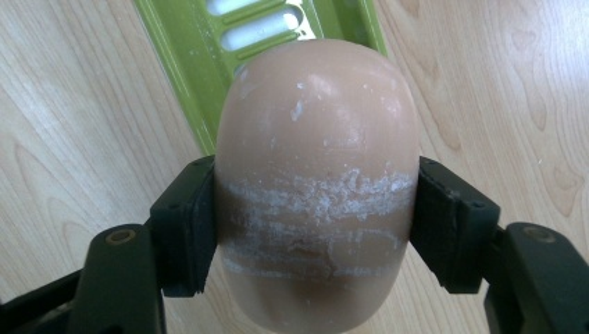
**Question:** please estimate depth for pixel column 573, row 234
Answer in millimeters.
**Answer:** 204mm

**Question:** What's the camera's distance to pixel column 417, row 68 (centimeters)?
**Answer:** 17.3cm

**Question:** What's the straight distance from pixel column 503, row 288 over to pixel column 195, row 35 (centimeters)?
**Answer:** 14.2cm

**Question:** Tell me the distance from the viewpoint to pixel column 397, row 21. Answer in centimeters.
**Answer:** 16.7cm

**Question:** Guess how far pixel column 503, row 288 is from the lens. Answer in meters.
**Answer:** 0.064m

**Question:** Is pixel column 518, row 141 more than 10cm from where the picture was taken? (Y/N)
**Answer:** Y

